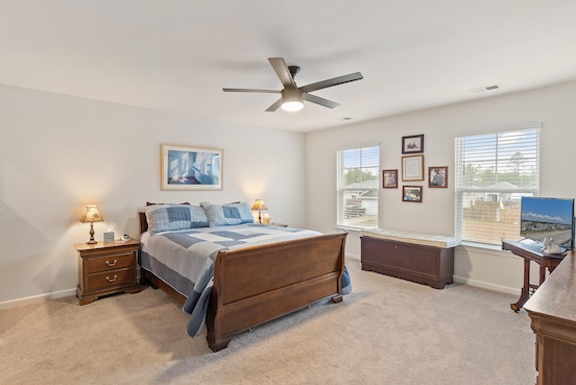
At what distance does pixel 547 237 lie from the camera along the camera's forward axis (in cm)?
305

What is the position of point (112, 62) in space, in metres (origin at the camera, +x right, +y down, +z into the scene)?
(-1.57, -1.16, 2.75)

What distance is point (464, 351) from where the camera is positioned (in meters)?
2.54

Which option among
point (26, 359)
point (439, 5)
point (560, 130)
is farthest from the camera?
point (560, 130)

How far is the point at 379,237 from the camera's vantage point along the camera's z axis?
4704mm

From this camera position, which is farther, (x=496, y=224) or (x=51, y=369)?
(x=496, y=224)

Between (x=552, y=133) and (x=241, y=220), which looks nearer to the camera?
(x=552, y=133)

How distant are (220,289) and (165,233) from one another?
1714 millimetres

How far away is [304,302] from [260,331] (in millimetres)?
561

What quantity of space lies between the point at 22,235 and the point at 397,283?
4.60 meters

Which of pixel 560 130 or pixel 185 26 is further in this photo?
pixel 560 130

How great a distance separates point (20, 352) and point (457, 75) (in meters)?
4.62

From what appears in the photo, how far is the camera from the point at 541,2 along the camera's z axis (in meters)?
1.98

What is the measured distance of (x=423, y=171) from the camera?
4.67 meters

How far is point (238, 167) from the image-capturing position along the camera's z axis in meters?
5.36

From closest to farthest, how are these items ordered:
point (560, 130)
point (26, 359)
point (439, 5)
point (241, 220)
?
point (439, 5) → point (26, 359) → point (560, 130) → point (241, 220)

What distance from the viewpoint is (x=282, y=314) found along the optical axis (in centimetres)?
297

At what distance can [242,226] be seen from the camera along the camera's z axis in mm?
4466

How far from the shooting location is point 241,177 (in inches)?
213

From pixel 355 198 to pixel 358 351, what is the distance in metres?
3.44

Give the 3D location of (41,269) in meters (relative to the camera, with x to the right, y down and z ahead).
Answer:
(-2.86, 0.90, 3.55)

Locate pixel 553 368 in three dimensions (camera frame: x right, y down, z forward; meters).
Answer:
(0.84, 0.56, 1.01)

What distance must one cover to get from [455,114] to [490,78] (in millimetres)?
1048
